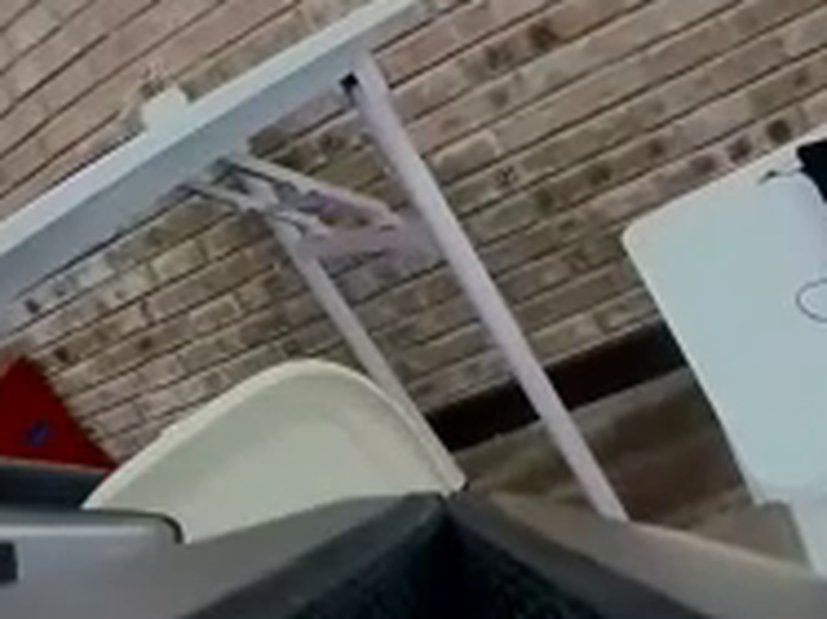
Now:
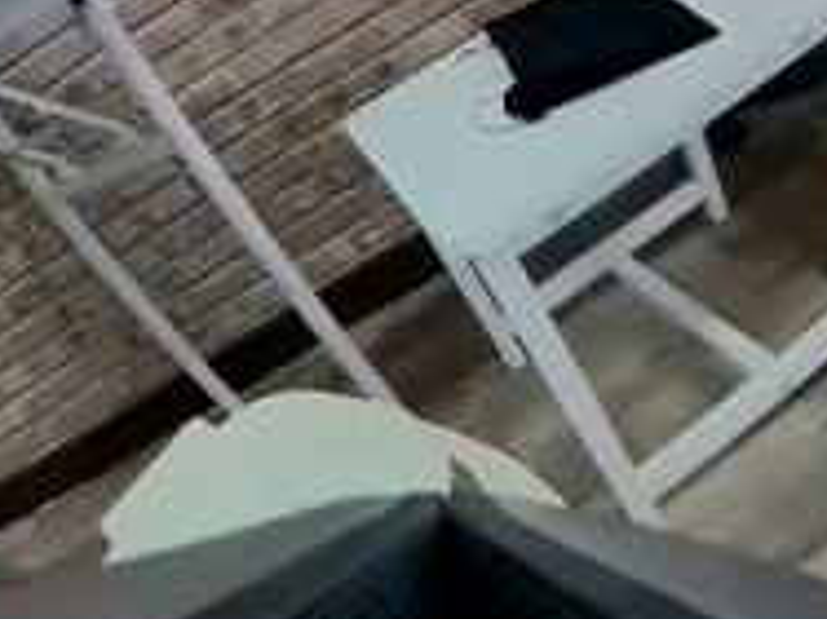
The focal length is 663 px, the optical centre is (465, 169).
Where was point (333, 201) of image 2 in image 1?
[582, 278]
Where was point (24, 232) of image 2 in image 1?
[266, 269]
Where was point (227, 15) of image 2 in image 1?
[493, 78]
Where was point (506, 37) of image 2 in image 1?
out of view
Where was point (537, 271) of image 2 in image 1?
hidden
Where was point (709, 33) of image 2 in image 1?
out of view
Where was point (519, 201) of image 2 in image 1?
out of view
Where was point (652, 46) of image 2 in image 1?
out of view
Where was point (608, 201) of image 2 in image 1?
out of view
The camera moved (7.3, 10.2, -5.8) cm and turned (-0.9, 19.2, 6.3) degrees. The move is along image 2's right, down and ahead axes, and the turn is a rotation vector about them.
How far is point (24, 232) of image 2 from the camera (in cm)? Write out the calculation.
In image 1: (266, 269)
Lens distortion: too large to triangulate
Estimated depth ≈ 95.9 cm
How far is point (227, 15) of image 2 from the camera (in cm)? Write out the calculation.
In image 1: (493, 78)
Lens distortion: too large to triangulate
Estimated depth ≈ 95.9 cm
